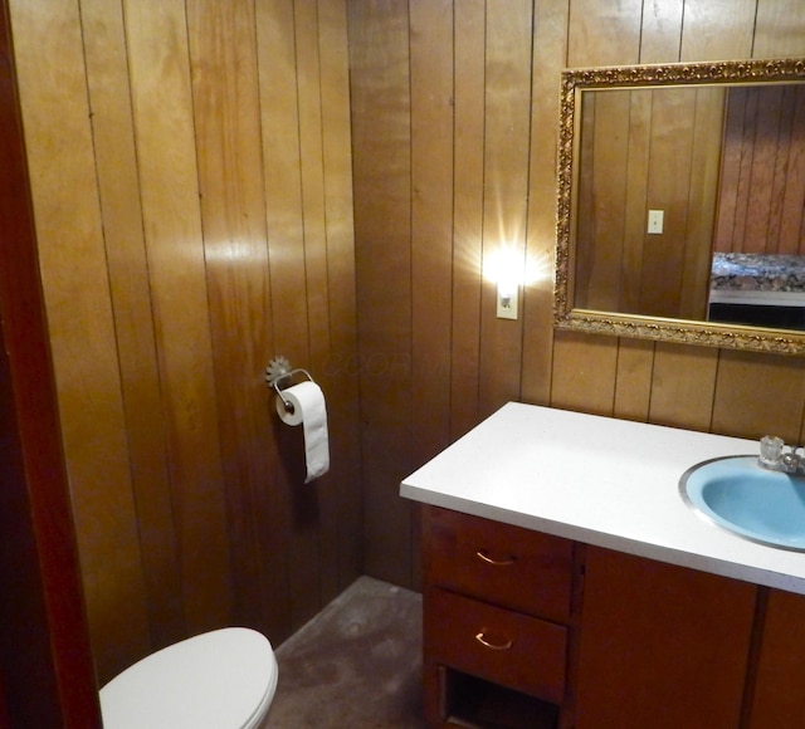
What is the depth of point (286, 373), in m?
2.016
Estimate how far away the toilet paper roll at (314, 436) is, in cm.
203.1
